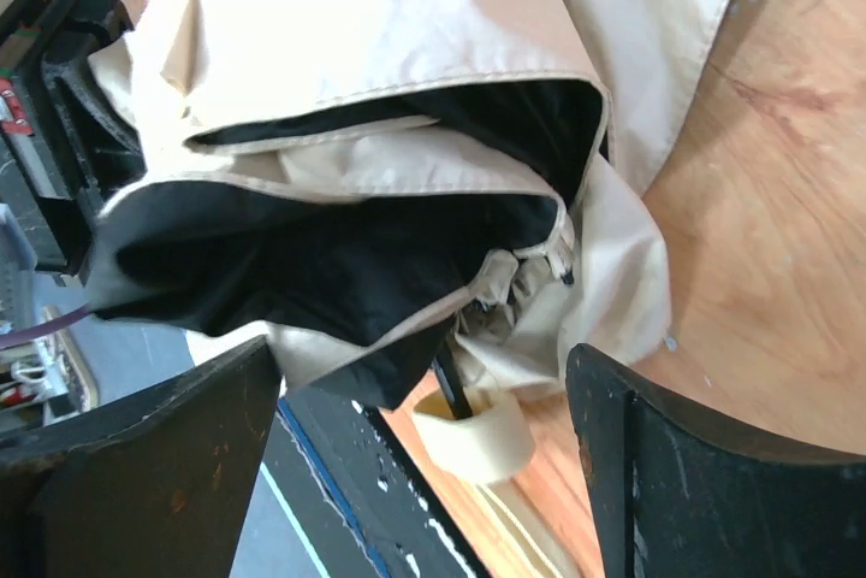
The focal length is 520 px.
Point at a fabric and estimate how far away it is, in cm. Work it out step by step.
Pixel: (403, 157)
Endpoints: (107, 204), (641, 204)
Size in pixels = 641 - 107 = 534 px
Physical size ≈ 12.4 cm
Depth = focal length * physical size / size in pixels = 520 * 12.4 / 534 = 12.1 cm
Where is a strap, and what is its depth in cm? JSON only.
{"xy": [480, 448], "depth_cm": 17.4}
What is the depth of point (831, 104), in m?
0.121
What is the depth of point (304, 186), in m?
0.108
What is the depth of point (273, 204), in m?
0.105
